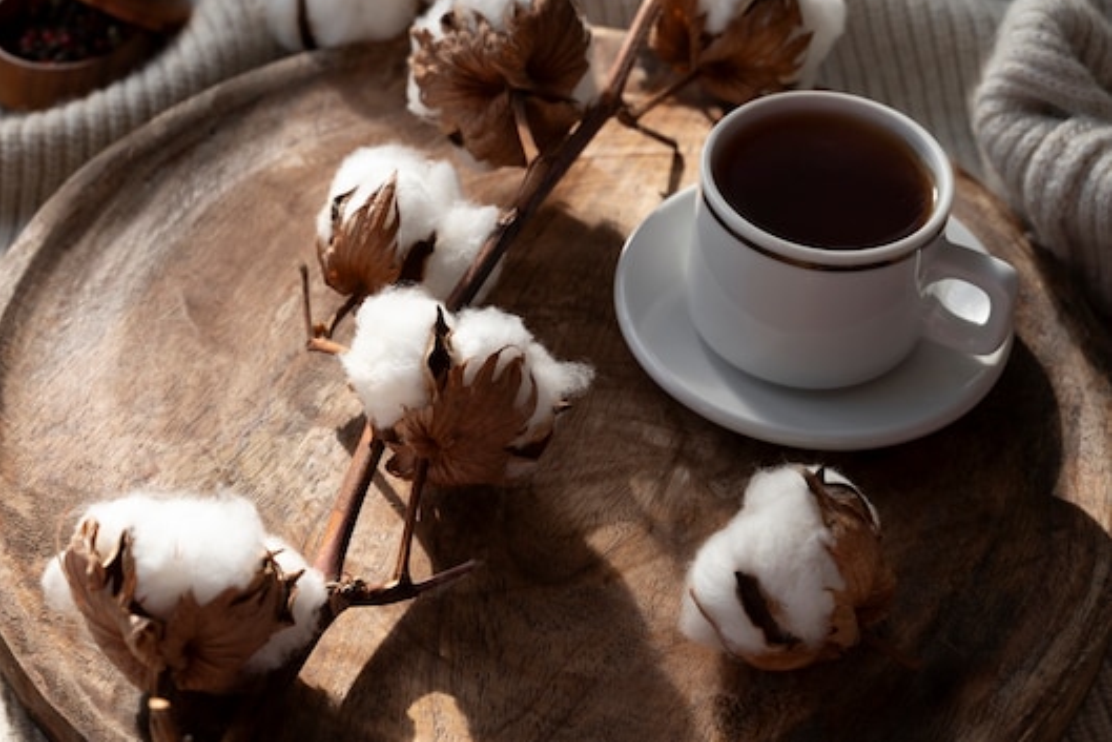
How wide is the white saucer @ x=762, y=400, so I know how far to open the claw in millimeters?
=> 118 mm, roughly.
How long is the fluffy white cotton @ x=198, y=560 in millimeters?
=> Somewhere around 71 mm.
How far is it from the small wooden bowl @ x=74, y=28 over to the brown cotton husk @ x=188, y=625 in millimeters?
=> ~404 mm
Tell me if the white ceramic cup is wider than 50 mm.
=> Yes.
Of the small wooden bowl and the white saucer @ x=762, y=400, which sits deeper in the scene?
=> The small wooden bowl is the more distant one.
